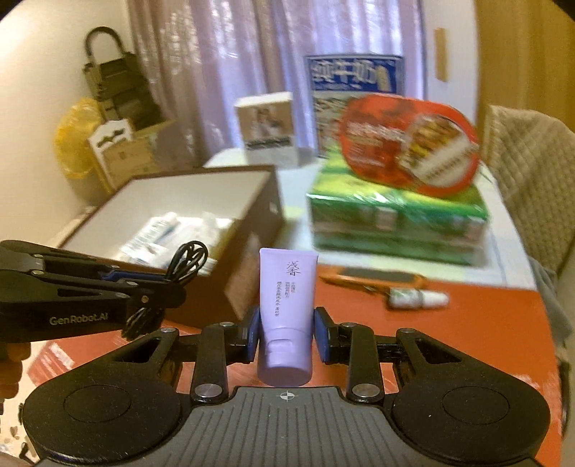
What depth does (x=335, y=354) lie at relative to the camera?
0.317ft

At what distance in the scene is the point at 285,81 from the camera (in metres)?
1.319

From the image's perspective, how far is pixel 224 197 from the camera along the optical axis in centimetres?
49.0

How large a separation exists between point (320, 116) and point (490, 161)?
0.464 metres

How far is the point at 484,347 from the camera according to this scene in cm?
25.0

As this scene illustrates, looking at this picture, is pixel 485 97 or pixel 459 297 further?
pixel 485 97

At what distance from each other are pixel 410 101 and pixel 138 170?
127.0 centimetres

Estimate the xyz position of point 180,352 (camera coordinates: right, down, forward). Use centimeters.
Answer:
(-3.6, 3.5, 8.3)

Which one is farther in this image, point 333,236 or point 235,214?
point 235,214

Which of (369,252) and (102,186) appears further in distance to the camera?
(102,186)

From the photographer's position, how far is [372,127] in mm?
340

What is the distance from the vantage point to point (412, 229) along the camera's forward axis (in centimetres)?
34.2

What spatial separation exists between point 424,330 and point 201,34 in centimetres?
185.8

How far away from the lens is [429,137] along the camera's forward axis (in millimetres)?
298

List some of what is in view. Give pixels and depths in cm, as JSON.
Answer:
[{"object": "lavender tube", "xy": [288, 305], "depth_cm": 13.2}, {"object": "box", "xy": [248, 259], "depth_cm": 34.1}, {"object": "red table", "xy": [467, 323], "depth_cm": 28.2}, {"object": "small bottle", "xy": [417, 298], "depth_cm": 30.8}]

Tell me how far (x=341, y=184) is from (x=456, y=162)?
0.172 metres

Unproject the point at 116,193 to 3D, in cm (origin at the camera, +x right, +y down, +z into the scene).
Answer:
(-35.6, -11.6, 47.4)

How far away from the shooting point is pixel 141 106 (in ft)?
5.224
